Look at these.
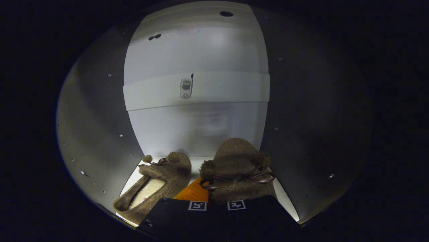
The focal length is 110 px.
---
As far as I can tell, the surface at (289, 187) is 138 mm from the camera.
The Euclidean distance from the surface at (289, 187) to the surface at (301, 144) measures 99 mm.
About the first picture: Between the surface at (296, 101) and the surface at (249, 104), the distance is 102 mm.
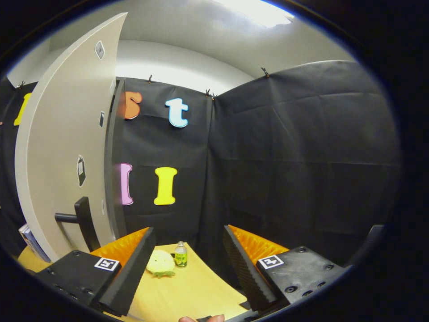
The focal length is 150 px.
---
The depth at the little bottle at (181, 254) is 548 mm.
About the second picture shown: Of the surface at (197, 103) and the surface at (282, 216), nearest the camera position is the surface at (282, 216).
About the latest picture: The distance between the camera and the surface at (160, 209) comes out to 1004 mm.
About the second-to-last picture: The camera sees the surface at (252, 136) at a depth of 257 mm.
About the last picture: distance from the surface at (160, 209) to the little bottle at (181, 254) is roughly 532 mm
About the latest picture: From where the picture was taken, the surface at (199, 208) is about 1216 mm away.
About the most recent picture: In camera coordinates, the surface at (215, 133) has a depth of 1201 mm.
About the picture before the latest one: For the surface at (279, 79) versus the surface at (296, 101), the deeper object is the surface at (279, 79).
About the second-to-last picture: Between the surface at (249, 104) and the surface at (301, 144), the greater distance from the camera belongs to the surface at (249, 104).
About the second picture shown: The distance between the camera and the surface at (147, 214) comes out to 936 mm.
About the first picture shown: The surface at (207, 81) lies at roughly 194 mm from the camera.
